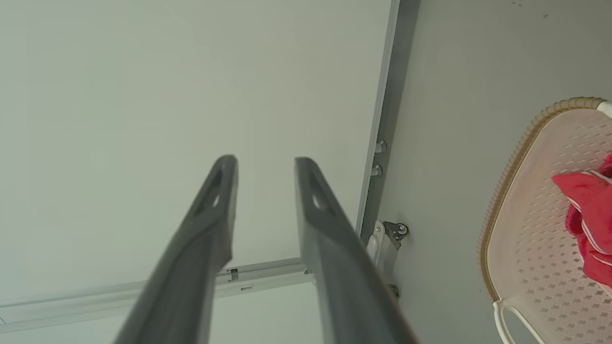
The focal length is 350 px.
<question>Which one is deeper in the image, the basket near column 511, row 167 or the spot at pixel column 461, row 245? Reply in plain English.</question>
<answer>Seen from the camera, of the spot at pixel column 461, row 245 and the basket near column 511, row 167 the further one is the spot at pixel column 461, row 245.</answer>
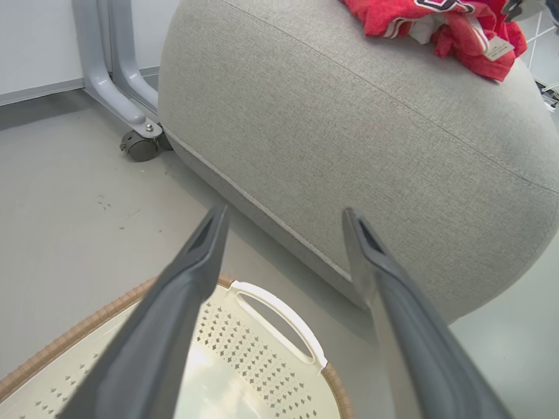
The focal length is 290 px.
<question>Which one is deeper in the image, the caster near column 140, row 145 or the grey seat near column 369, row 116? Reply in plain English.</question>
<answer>Seen from the camera, of the grey seat near column 369, row 116 and the caster near column 140, row 145 the further one is the caster.</answer>
